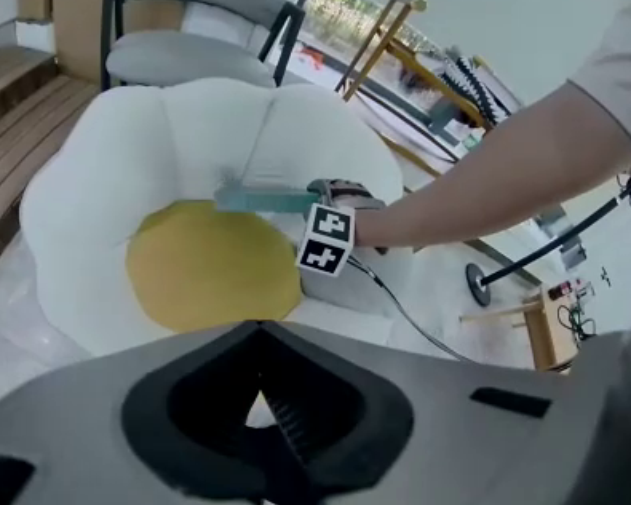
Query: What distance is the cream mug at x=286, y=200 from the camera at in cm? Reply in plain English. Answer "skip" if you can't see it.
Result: skip
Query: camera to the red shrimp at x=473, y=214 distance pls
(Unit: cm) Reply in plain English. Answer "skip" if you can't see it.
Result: skip
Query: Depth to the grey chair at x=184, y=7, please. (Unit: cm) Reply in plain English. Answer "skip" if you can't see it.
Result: Somewhere near 48.9 centimeters.
